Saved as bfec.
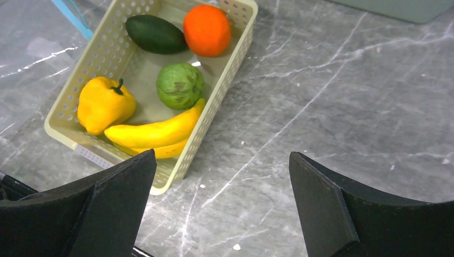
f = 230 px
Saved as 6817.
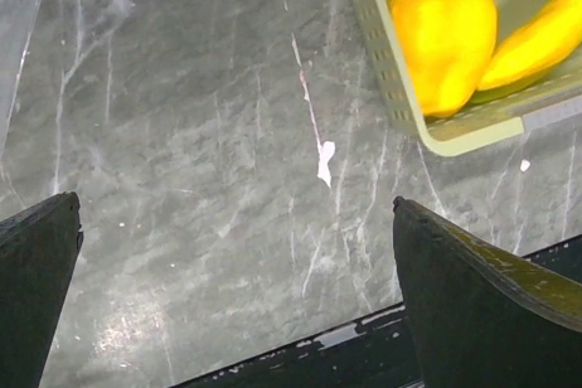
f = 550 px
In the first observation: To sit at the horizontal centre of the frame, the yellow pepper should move right.
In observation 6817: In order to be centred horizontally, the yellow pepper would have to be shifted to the left.
